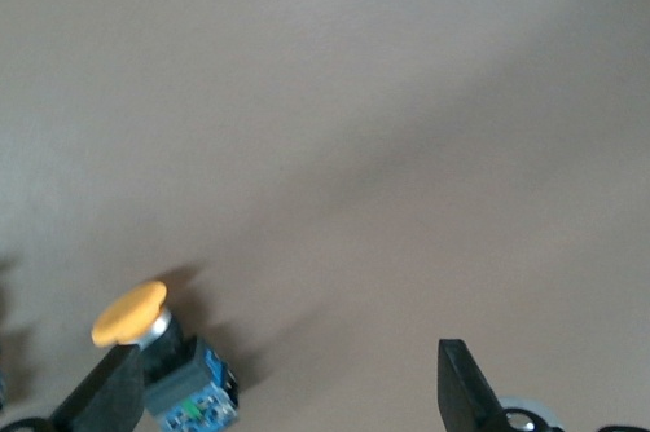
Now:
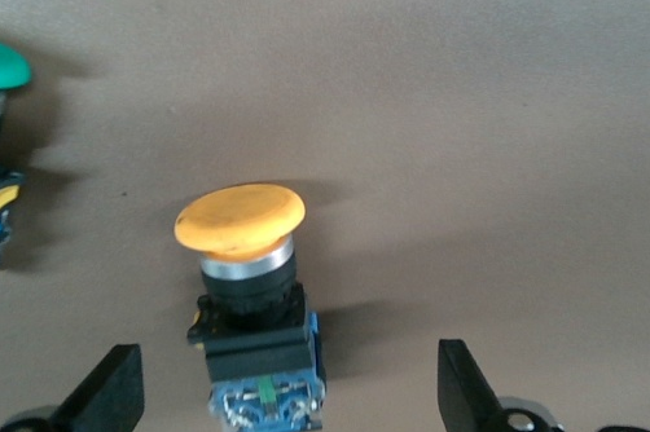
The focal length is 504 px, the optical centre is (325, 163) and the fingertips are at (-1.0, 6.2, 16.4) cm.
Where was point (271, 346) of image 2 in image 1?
[178, 380]
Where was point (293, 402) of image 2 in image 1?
[212, 410]
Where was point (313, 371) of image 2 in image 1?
[214, 385]
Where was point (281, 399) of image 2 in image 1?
[204, 410]
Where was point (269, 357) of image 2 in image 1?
[180, 387]
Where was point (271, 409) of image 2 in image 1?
[200, 420]
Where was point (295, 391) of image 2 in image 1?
[211, 402]
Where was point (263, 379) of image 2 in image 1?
[184, 402]
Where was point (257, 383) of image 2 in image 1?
[182, 407]
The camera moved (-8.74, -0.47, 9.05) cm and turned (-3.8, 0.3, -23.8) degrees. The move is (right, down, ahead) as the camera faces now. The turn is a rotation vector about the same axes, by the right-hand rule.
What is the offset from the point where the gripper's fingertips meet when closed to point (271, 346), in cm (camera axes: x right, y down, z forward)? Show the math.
In image 1: (178, 380)
Lens distortion: small
Corrected for the turn = (178, 380) rotated by (3.8, -0.3, 23.8) degrees = (111, 267)
Parallax in x = 111 − 271 = -160 px
Pixels from centre = 111 − 325 = -214 px
Depth = (focal length × move right − pixels from centre × move ahead) / parallax = (504 × (-8.74) − (-214) × 9.05) / (-160) = (-4404.96 − (-1936.7)) / (-160) = -2468.26 / (-160) = 15.4 cm
Right of the camera = (x − centre x) × depth / focal length = (271 − 325) × 15.4 / 504 = -1.7 cm
Down from the camera = (y − centre y) × depth / focal length = (346 − 163) × 15.4 / 504 = 5.6 cm
Offset = (right, down, depth) − fingertips = (-1.7, 5.6, 15.4) − (-1.0, 6.2, 16.4) = (-0.7, -0.6, -1.0) cm
Between the fingers? yes
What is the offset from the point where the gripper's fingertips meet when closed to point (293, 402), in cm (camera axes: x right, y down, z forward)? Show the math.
In image 1: (212, 410)
Lens distortion: small
Corrected for the turn = (212, 410) rotated by (3.8, -0.3, 23.8) degrees = (131, 306)
Parallax in x = 131 − 293 = -162 px
Pixels from centre = 131 − 325 = -194 px
Depth = (focal length × move right − pixels from centre × move ahead) / parallax = (504 × (-8.74) − (-194) × 9.05) / (-162) = (-4404.96 − (-1755.7)) / (-162) = -2649.26 / (-162) = 16.4 cm
Right of the camera = (x − centre x) × depth / focal length = (293 − 325) × 16.4 / 504 = -1.0 cm
Down from the camera = (y − centre y) × depth / focal length = (402 − 163) × 16.4 / 504 = 7.8 cm
Offset = (right, down, depth) − fingertips = (-1.0, 7.8, 16.4) − (-1.0, 6.2, 16.4) = (0.0, 1.6, 0.0) cm
Between the fingers? maybe
